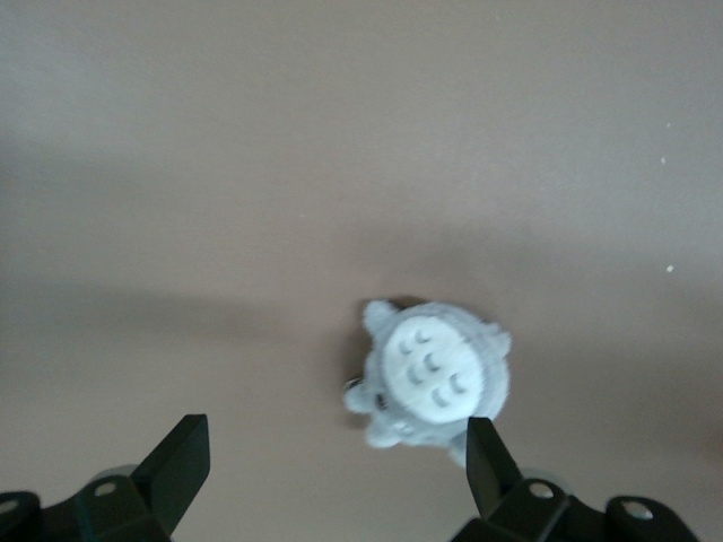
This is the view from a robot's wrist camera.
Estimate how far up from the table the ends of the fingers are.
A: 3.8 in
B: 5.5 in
B: 5.5 in
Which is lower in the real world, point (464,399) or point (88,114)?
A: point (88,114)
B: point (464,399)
A: point (88,114)
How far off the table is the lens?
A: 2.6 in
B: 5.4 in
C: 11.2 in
C: 11.2 in
